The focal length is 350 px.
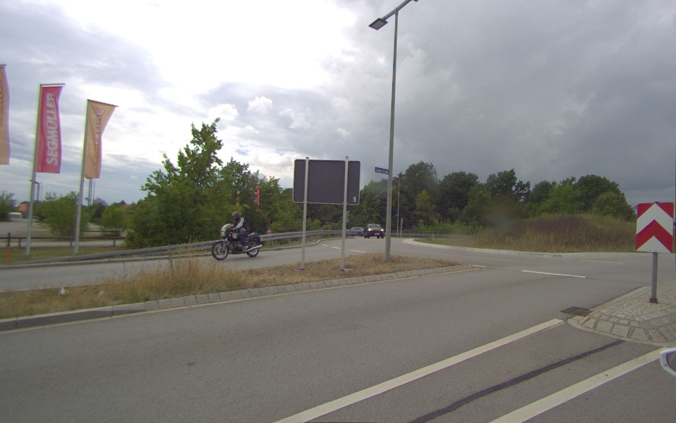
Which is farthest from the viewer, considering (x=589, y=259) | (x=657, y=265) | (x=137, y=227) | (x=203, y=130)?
(x=203, y=130)

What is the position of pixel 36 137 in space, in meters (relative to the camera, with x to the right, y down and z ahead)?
(-14.69, -3.55, 16.74)

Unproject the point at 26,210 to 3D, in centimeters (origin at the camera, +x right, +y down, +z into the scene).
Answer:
(-1482, -14, 1634)

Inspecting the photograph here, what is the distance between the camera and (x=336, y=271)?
813 centimetres

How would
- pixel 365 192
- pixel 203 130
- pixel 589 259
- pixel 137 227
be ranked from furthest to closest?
pixel 365 192 → pixel 203 130 → pixel 137 227 → pixel 589 259

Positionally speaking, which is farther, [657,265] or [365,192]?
[365,192]

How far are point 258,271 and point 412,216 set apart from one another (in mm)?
61825

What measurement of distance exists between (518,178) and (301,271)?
76.3m

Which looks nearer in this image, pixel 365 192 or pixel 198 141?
pixel 198 141

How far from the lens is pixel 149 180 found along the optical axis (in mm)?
23737

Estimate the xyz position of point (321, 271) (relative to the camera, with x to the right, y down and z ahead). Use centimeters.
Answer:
(-45, 128, 804)

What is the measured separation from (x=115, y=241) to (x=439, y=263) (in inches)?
1058

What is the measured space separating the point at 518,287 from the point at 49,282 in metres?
9.67

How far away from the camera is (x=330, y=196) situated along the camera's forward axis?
8932 millimetres

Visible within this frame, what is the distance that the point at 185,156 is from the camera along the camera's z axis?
89.7 feet

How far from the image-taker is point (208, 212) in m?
27.4

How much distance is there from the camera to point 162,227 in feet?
76.7

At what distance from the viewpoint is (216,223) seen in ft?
100

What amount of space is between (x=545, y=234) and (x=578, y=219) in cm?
451

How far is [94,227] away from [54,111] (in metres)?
21.9

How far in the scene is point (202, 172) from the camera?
27.3 m

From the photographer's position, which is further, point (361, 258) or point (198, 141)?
point (198, 141)

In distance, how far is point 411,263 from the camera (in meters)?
9.74
